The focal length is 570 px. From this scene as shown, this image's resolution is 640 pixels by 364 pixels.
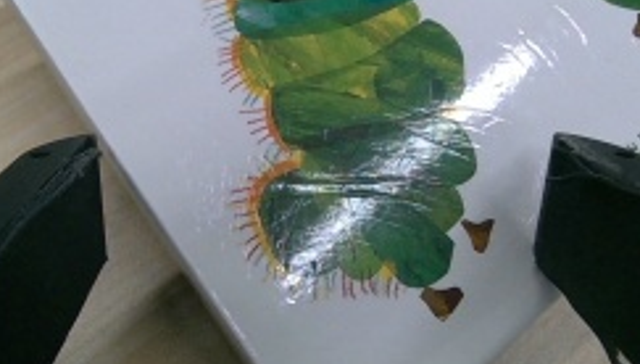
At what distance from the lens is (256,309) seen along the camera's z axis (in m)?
0.080

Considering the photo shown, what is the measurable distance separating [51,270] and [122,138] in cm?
2.2

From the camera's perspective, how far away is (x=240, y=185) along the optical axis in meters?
0.085

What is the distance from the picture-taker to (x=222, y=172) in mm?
85

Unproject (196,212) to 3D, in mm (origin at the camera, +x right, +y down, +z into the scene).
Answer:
(-18, 4, 83)

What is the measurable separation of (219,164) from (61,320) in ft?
0.100

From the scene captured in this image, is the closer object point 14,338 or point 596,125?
point 14,338

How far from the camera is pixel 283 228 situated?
8.4cm

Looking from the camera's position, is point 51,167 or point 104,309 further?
point 104,309

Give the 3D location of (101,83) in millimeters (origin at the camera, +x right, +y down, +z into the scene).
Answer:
(-35, -16, 87)

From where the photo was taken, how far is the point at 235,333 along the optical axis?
8.0 cm

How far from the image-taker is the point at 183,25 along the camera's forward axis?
9.1 cm

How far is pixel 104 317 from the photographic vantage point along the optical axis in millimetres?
105

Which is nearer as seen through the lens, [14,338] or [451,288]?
[14,338]

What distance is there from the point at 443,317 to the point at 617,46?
0.060 meters

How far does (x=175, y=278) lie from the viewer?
111 millimetres

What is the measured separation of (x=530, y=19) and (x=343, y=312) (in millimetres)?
62

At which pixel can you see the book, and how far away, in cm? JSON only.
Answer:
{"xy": [401, 72], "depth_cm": 9.6}
